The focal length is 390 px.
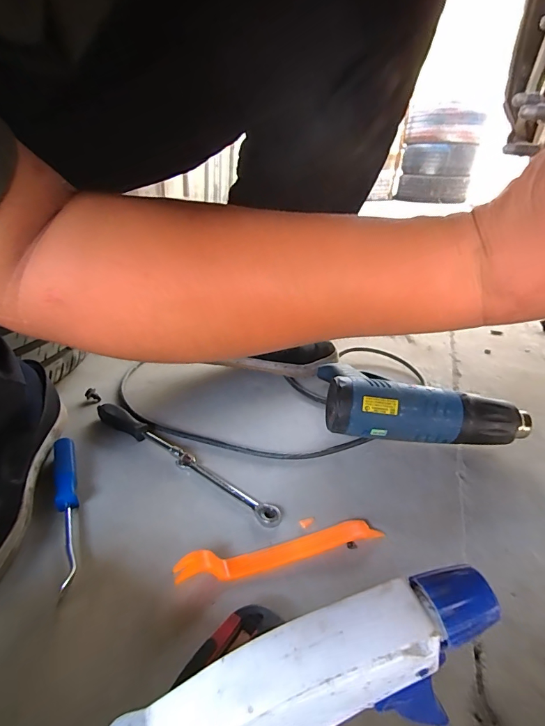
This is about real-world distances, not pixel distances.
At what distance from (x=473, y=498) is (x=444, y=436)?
0.076 metres

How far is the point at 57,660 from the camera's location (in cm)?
25.3

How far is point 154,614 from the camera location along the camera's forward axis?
28.6 centimetres

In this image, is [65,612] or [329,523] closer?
[65,612]

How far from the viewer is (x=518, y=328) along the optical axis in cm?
91.6

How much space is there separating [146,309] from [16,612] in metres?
0.283

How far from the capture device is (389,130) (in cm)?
41.0

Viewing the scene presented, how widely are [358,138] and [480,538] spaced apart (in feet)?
1.324

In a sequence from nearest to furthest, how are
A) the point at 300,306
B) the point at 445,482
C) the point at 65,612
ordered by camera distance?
the point at 300,306 → the point at 65,612 → the point at 445,482

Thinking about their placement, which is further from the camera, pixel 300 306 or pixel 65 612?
pixel 65 612

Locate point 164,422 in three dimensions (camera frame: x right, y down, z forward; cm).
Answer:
(-15.0, 8.4, 51.8)

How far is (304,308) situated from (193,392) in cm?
45.5

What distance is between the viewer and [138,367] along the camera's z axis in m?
0.642

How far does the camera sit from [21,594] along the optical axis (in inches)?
11.57

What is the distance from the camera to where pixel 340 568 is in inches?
13.26

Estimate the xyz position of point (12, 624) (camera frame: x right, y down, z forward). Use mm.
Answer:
(-202, 204, 273)

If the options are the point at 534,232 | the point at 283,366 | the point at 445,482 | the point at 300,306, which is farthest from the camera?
the point at 283,366

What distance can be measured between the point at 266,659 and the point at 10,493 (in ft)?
1.127

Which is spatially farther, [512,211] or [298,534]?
[298,534]

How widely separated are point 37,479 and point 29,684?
200 mm

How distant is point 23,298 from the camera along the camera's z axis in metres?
0.187

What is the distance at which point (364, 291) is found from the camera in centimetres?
17.6

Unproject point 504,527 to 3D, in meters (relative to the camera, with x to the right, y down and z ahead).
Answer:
(0.231, 0.167, 0.392)
